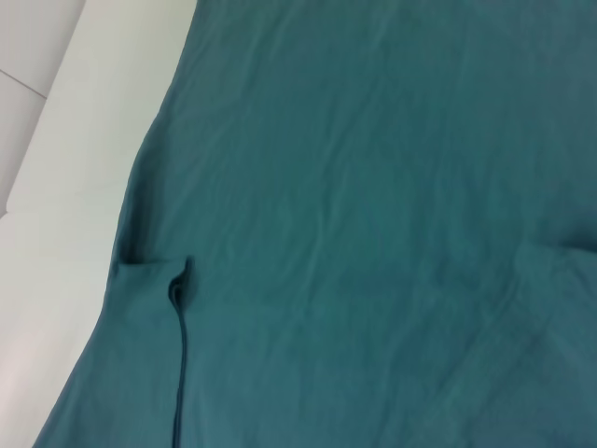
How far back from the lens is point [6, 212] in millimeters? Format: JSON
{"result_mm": 836}
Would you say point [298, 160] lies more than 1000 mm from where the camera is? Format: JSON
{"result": false}
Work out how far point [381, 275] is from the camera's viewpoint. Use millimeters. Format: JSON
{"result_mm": 358}
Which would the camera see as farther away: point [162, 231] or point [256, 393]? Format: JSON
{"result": "point [162, 231]"}
